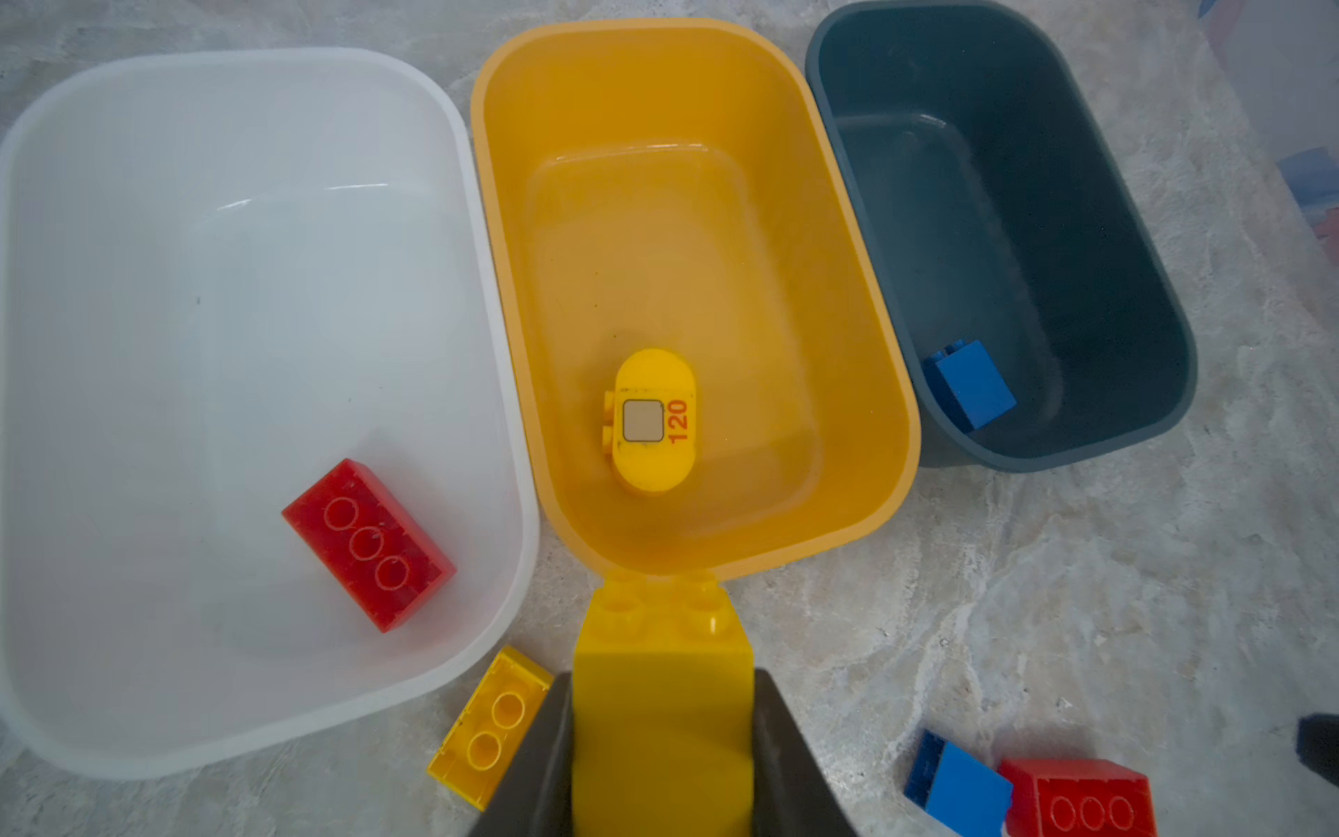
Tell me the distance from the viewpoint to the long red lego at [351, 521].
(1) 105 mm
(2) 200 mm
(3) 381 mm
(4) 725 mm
2
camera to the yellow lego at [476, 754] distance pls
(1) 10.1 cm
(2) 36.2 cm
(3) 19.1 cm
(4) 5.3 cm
3
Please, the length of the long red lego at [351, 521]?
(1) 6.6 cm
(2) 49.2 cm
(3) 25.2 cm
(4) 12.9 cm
1
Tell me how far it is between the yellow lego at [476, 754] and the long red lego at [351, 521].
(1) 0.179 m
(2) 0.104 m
2
